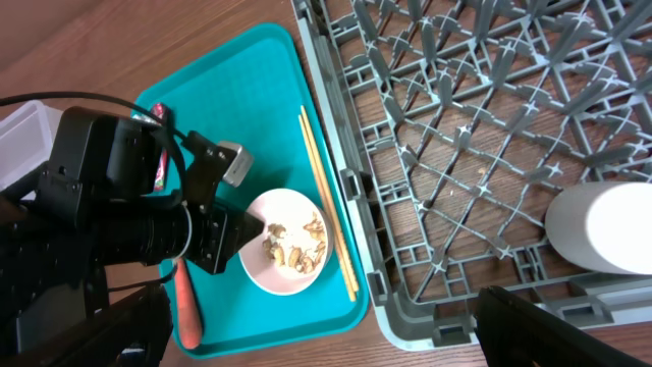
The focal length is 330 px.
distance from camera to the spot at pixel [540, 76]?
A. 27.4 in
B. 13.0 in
B.
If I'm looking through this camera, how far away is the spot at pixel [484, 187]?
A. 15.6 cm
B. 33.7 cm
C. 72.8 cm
B.
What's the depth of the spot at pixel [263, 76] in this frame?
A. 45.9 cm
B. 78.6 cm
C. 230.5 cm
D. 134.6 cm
A.
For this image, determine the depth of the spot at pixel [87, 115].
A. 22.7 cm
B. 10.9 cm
A.
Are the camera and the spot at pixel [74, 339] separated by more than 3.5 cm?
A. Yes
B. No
A.
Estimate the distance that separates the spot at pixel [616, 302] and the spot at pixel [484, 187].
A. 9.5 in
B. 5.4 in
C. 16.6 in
B.
